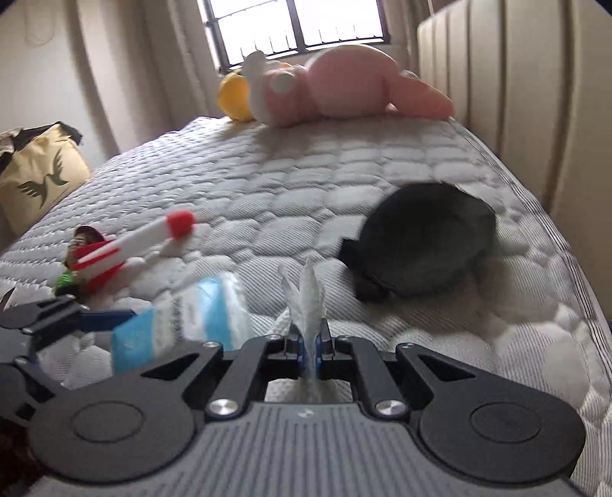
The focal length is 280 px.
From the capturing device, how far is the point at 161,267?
0.988 feet

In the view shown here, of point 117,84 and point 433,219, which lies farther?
point 117,84

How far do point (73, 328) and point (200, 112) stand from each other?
2.290m

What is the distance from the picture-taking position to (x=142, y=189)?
59.7 cm

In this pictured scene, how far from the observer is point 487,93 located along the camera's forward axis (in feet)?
1.244

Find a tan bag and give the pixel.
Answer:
[38,176]

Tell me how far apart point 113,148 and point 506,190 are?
2179mm

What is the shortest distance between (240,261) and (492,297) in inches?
8.95

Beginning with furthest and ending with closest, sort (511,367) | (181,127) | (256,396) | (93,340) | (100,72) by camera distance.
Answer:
(181,127)
(100,72)
(93,340)
(511,367)
(256,396)

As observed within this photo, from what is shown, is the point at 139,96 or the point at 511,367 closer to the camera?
the point at 511,367

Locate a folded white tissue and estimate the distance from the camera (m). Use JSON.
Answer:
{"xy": [306, 302], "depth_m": 0.127}

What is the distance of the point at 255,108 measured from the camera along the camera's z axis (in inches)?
26.27

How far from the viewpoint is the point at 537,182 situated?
269 mm

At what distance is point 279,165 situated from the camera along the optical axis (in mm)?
470

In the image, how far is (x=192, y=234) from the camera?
344 mm

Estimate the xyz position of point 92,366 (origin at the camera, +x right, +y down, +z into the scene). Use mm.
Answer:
(-197, 100, 193)

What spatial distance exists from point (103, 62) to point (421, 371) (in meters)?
2.347

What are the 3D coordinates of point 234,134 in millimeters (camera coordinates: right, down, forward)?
(-221, -378, 803)

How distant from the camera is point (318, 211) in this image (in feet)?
1.051

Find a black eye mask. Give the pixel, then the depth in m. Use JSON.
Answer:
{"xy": [421, 245], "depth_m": 0.210}
